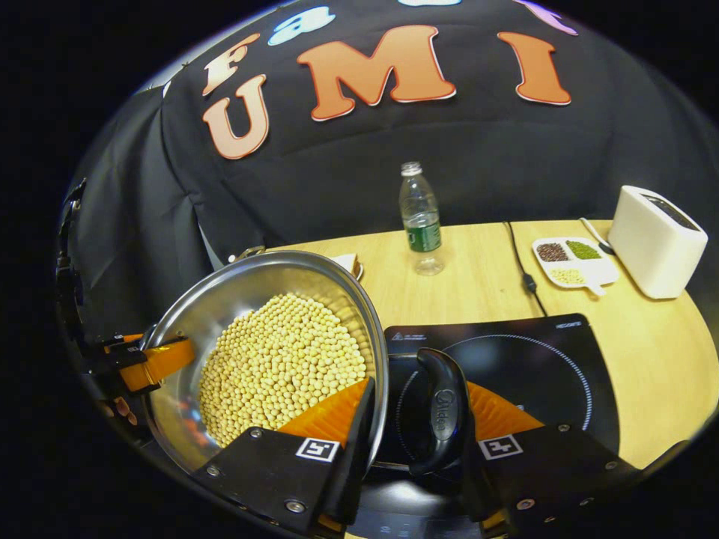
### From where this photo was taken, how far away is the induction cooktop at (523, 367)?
Approx. 17.9 centimeters

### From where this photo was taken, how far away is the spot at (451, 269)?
Approx. 42.6 centimeters

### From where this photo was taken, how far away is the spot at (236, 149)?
Approx. 53.5 centimeters

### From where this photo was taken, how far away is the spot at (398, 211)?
Approx. 60.4 centimeters

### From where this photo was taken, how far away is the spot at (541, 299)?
Approx. 28.3 centimeters

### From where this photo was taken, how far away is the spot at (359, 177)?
Approx. 55.7 centimeters

